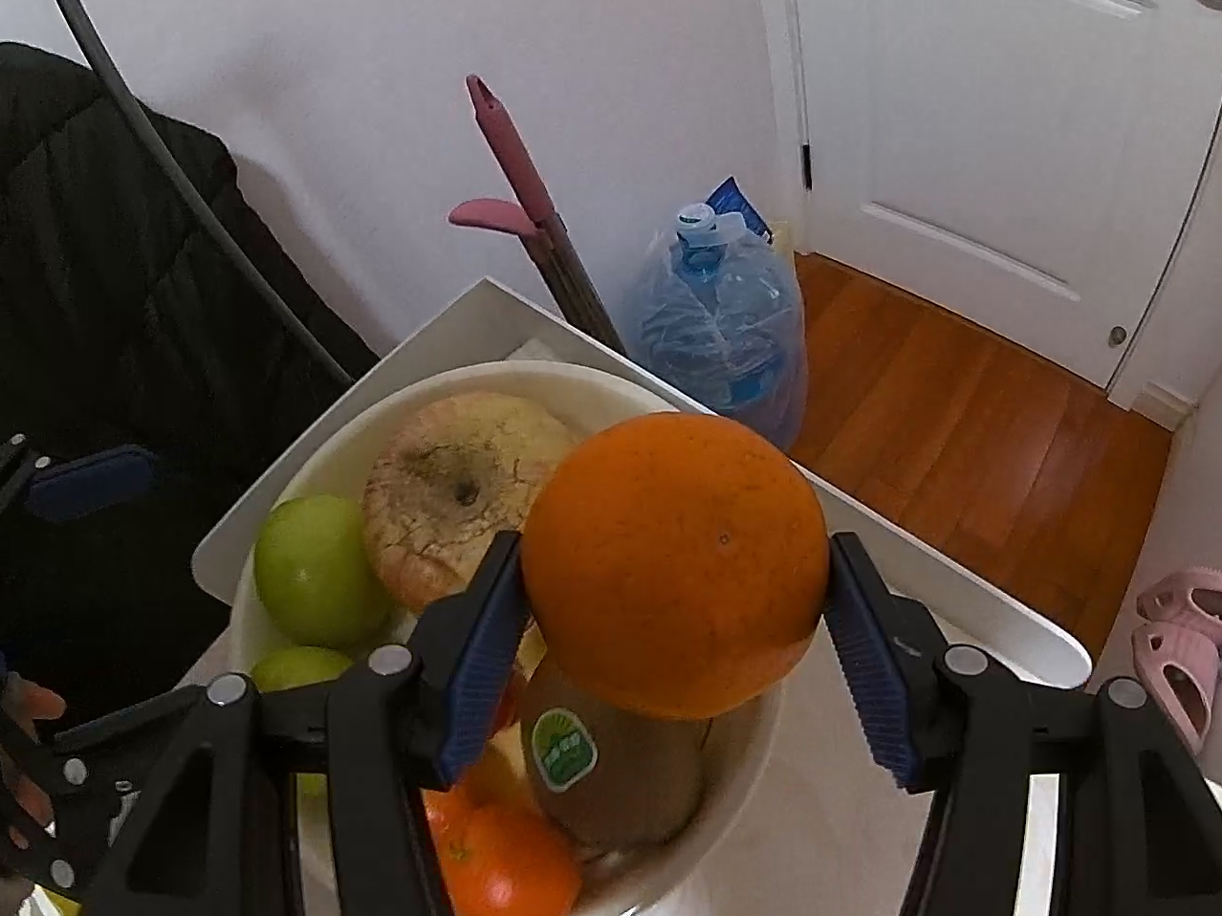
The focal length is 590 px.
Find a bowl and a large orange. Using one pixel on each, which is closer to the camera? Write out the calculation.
Bowl: at (593, 400), depth ≈ 20.2 cm
Large orange: at (672, 546), depth ≈ 9.6 cm
Depths: 9.6 < 20.2
Closer: large orange
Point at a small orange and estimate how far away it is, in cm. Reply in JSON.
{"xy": [508, 870], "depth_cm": 9.7}
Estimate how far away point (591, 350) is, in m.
0.21
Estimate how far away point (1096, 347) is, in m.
0.94
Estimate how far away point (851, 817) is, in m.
0.13
